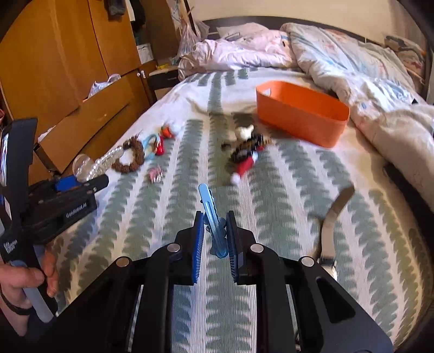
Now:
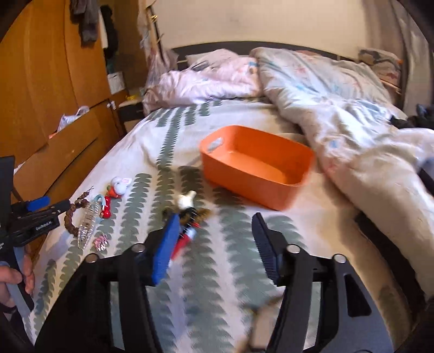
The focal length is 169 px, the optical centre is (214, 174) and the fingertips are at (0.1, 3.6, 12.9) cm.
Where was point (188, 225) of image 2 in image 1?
[254, 149]
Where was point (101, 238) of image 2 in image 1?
[156, 170]
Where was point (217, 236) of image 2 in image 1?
[278, 159]
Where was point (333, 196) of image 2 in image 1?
[365, 145]
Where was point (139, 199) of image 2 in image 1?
[194, 138]
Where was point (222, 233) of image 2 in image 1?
[281, 157]
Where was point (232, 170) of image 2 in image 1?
[288, 107]
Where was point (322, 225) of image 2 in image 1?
[359, 163]
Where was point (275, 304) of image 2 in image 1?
[335, 215]
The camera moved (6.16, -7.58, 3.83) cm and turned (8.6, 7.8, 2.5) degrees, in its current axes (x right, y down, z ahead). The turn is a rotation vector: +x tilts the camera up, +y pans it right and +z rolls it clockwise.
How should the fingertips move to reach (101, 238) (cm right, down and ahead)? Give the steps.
Match in image 1: (156, 170)
Lens distortion: too large to triangulate
Estimated depth ≈ 24.2 cm
Right of the camera ≈ -20.8 cm
Down from the camera ≈ 11.8 cm
From the fingertips = (right, down, depth) − fingertips = (-20.8, 11.8, 24.2) − (0.1, 3.6, 12.9) = (-20.9, 8.2, 11.3) cm
Is that point where the fingertips would close? no
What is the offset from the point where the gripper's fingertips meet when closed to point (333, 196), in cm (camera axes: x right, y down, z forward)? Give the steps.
Match in image 1: (365, 145)
Lens distortion: too large to triangulate
Estimated depth ≈ 26.1 cm
Right of the camera ≈ 22.8 cm
Down from the camera ≈ 4.3 cm
From the fingertips = (right, down, depth) − fingertips = (22.8, 4.3, 26.1) − (0.1, 3.6, 12.9) = (22.7, 0.7, 13.2) cm
Is that point where the fingertips would close? no
